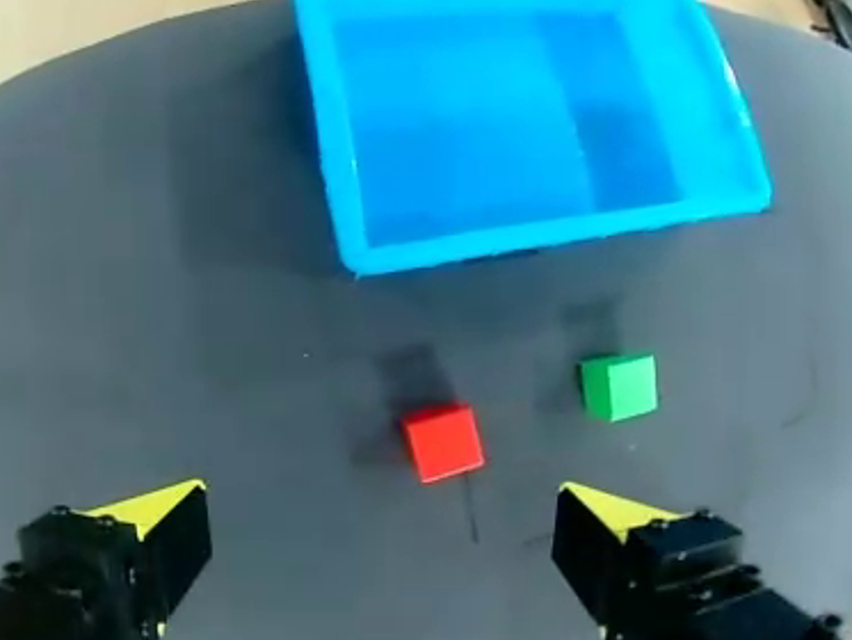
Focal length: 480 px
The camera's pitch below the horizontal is 80°.
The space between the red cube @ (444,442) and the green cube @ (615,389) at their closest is 6.7 centimetres.
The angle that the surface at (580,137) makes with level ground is 1°.
